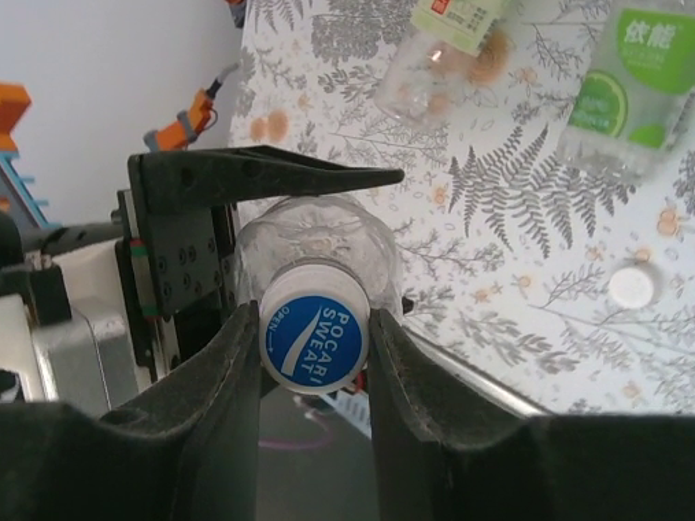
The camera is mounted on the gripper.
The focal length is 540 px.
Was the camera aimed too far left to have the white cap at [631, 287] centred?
yes
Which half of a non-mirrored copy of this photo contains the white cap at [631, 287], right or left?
right
